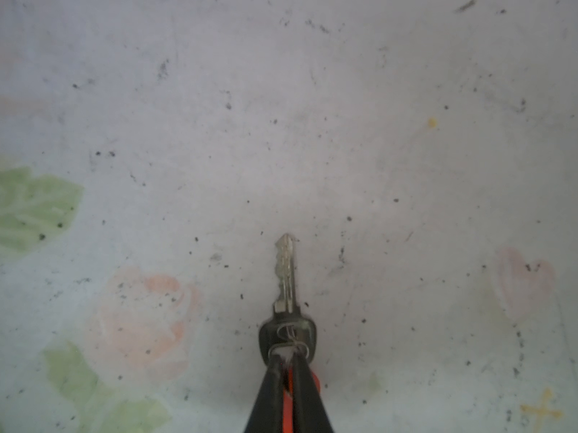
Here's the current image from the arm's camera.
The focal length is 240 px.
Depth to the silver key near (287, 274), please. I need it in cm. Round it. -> about 10 cm
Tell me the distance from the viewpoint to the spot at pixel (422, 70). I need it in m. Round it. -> about 0.11 m
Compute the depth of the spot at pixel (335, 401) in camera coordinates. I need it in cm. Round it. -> about 11 cm
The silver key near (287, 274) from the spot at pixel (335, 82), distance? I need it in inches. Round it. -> about 3 in
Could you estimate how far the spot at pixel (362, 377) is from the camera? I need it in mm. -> about 109 mm
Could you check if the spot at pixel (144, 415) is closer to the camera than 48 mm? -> no
